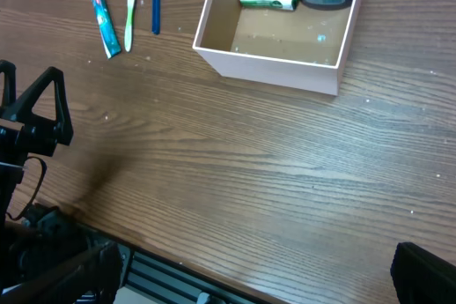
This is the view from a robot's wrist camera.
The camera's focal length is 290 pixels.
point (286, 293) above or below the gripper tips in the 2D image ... below
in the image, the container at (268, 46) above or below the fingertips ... above
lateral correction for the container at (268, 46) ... right
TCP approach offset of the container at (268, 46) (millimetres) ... 405
